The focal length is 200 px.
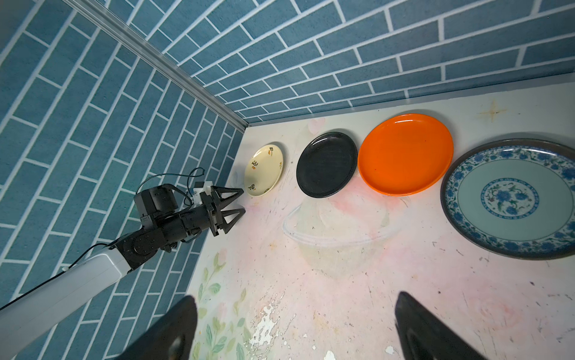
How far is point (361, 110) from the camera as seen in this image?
0.48 meters

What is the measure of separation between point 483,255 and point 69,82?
0.83 meters

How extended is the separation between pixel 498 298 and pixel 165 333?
1.185ft

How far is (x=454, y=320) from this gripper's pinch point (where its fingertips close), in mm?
300

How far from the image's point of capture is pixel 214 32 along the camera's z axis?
0.43m

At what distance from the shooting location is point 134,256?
35.9 centimetres

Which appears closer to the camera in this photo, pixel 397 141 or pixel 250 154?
pixel 397 141

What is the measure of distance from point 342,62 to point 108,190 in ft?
2.05

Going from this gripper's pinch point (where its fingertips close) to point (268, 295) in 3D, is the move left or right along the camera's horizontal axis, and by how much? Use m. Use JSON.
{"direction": "left", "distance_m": 0.052}

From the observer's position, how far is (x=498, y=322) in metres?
0.24

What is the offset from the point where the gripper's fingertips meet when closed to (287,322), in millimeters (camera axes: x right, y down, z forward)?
(-8, 200, 312)

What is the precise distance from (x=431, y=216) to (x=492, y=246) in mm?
76

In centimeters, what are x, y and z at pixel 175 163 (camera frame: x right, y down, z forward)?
(-36.3, -7.1, 62.8)

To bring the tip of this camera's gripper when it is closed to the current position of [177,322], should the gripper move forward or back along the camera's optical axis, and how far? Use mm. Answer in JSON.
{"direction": "back", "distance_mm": 19}

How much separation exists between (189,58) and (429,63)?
555 mm

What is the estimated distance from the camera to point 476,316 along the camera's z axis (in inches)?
10.14

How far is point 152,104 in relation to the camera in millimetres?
568

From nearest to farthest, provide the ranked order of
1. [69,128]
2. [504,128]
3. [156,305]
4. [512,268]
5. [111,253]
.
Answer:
[512,268]
[504,128]
[111,253]
[69,128]
[156,305]

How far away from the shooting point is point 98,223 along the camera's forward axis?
50.4 cm

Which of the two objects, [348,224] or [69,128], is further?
[69,128]

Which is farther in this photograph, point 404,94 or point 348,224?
point 404,94

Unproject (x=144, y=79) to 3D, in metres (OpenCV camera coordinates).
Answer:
(-0.403, -0.277, 0.551)

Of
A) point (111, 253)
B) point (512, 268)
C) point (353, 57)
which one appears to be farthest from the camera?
point (353, 57)

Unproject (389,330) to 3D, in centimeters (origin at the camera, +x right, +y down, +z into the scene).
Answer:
(14.7, 20.0, 30.5)

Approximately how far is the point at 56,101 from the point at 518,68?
0.87 m

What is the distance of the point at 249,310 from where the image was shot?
0.47 m

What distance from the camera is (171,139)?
2.006 ft
